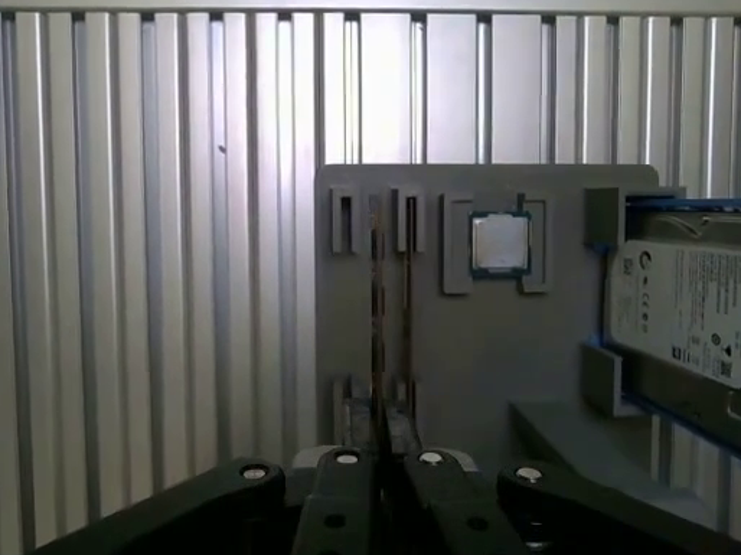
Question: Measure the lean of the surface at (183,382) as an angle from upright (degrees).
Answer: 90

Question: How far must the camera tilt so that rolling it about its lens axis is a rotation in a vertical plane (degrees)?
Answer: 81

